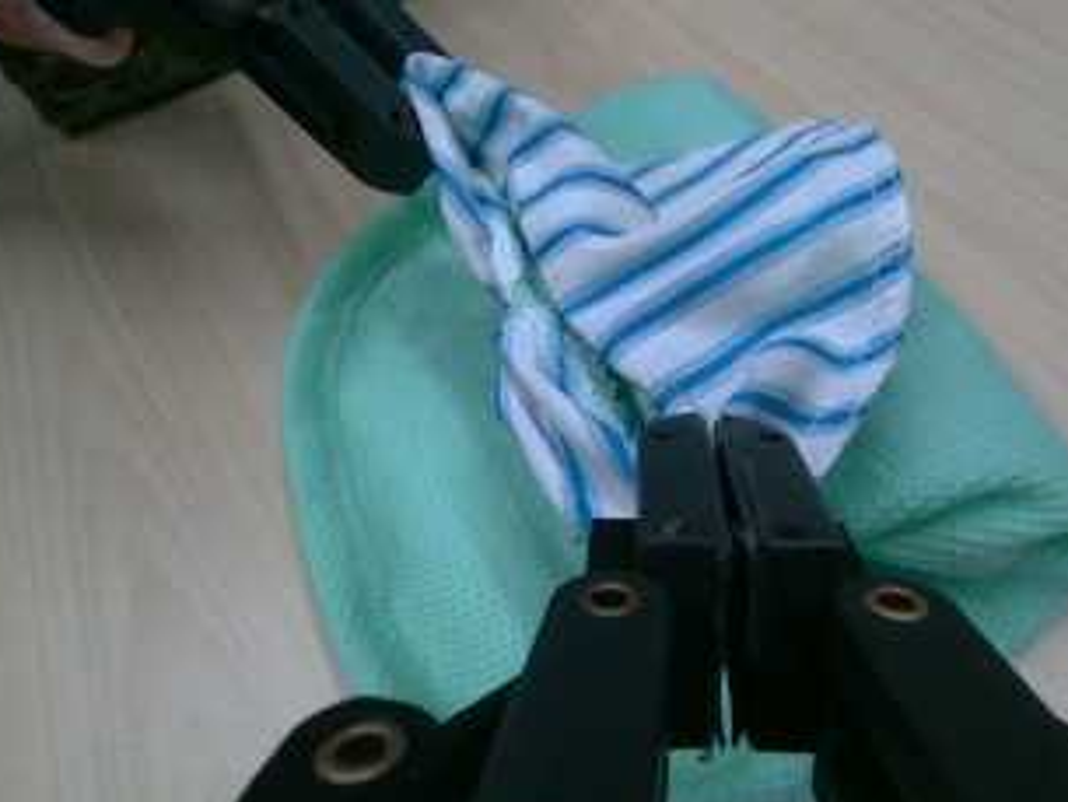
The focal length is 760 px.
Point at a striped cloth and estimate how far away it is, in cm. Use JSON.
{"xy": [698, 278], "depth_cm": 13.7}
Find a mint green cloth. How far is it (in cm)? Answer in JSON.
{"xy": [971, 502], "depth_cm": 12.3}
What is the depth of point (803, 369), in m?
0.120
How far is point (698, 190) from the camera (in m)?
0.154
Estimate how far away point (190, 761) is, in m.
0.148
